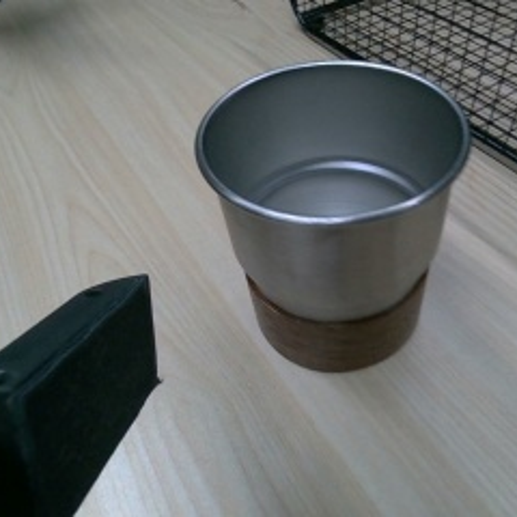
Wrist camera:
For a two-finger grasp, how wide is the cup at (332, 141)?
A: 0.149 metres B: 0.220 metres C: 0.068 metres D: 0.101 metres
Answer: C
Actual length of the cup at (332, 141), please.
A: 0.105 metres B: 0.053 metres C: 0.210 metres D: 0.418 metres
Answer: A
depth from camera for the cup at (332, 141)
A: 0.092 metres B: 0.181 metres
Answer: B
